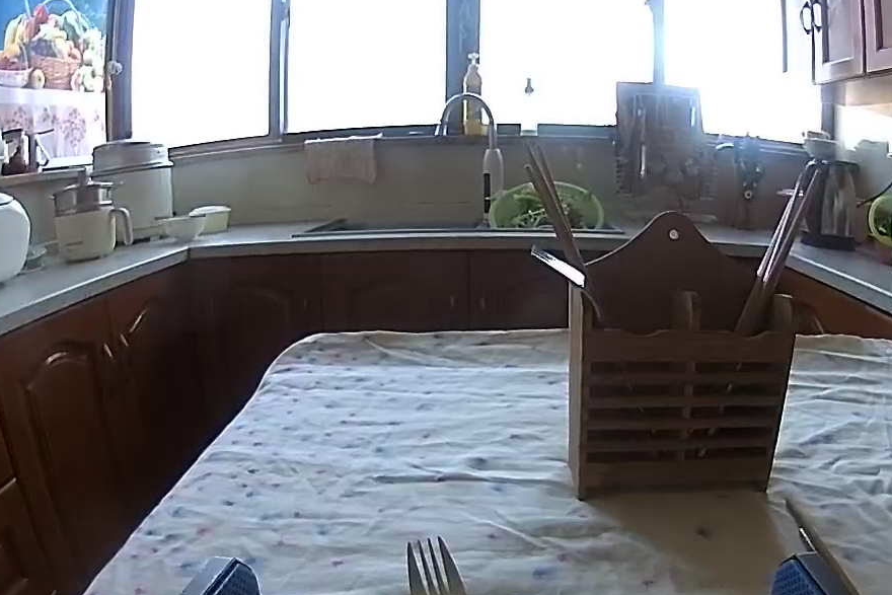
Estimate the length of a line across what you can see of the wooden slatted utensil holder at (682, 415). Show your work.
Actual size ≈ 19.3 cm
Opposite edges: (661, 213), (675, 489)
Size in the image = sqrt((675 - 661)^2 + (489 - 213)^2) = 276 px
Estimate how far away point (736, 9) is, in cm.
183.6
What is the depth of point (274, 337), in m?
1.47
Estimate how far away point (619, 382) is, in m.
0.39
